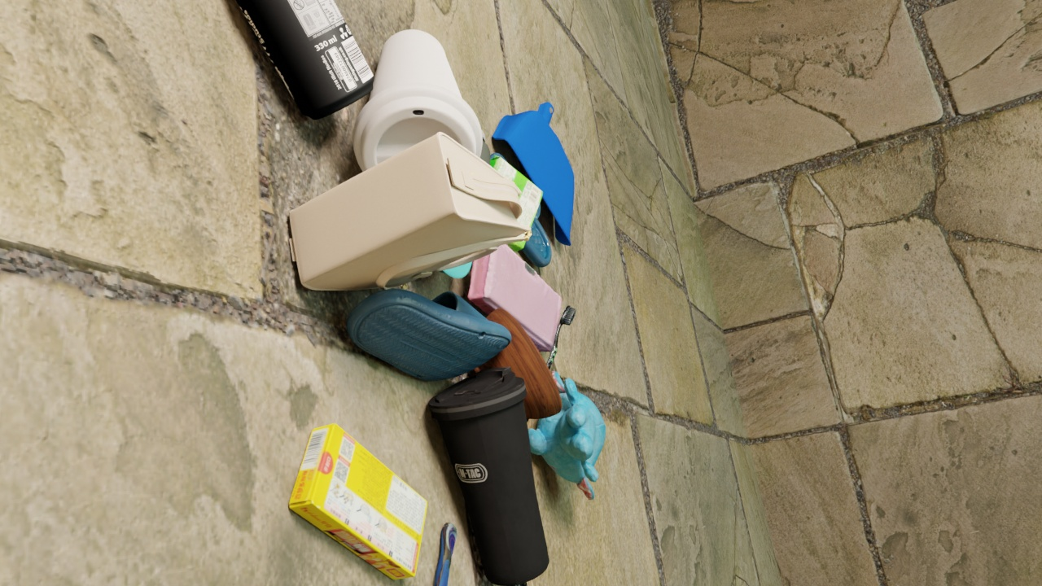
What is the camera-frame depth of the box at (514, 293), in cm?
101.2
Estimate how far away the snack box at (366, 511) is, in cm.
65.6
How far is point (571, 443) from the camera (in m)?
0.945
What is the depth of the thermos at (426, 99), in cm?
82.7
